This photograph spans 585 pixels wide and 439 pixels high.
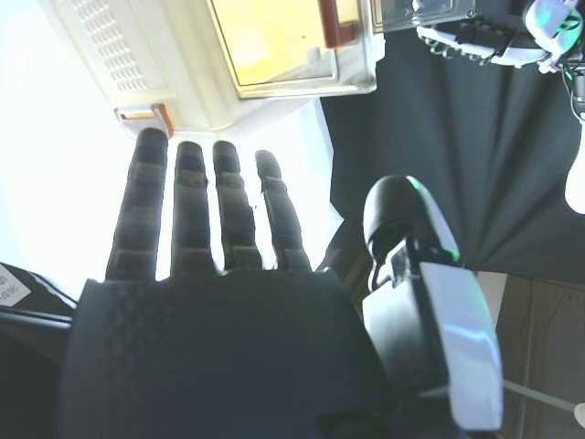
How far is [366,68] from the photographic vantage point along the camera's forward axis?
5.64 inches

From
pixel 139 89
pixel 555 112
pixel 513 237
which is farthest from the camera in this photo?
pixel 513 237

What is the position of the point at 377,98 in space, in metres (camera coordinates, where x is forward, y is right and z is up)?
(0.861, 0.248, 0.411)

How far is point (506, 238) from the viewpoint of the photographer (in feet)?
3.067

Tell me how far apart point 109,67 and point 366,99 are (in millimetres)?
814

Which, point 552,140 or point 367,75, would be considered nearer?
point 367,75

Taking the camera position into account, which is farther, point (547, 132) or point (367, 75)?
point (547, 132)

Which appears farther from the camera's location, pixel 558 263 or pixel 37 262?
pixel 558 263

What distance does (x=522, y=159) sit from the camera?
0.765 m

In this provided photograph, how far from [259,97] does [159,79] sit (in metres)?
0.070

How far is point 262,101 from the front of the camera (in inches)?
8.05

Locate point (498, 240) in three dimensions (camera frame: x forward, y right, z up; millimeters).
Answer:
(956, 688, -18)

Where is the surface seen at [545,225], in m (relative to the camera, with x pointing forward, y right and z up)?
(0.836, 0.753, 0.031)

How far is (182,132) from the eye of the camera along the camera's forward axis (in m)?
0.214

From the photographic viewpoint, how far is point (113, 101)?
0.236 meters

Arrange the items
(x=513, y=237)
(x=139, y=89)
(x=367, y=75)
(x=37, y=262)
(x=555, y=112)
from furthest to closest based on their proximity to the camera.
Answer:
(x=513, y=237) > (x=555, y=112) > (x=37, y=262) > (x=139, y=89) > (x=367, y=75)

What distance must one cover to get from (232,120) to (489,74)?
2.561ft

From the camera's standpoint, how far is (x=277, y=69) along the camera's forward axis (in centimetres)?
17.5

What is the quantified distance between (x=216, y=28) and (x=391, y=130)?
0.840m

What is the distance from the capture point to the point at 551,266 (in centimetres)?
90.1

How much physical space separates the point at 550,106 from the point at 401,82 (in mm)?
364

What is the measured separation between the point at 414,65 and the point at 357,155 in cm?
33.7

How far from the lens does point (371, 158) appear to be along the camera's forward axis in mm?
1011
